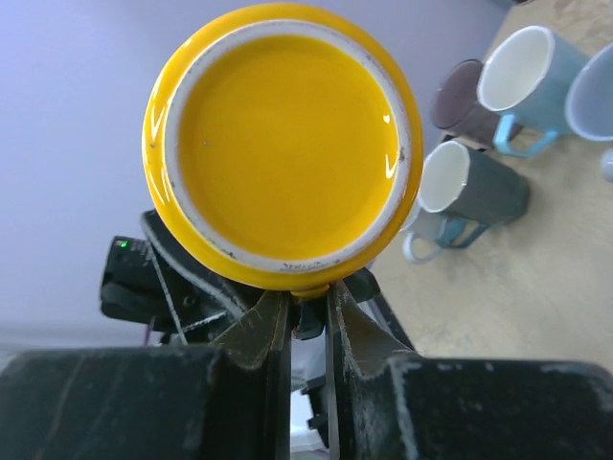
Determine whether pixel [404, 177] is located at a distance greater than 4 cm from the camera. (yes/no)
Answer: yes
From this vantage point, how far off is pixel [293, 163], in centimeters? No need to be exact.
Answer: about 11 cm
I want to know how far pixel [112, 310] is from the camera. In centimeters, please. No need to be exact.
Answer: about 31 cm
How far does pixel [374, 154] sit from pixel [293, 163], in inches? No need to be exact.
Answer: about 1 in
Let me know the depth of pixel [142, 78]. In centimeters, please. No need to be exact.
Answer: about 53 cm
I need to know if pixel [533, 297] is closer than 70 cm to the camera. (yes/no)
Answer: yes
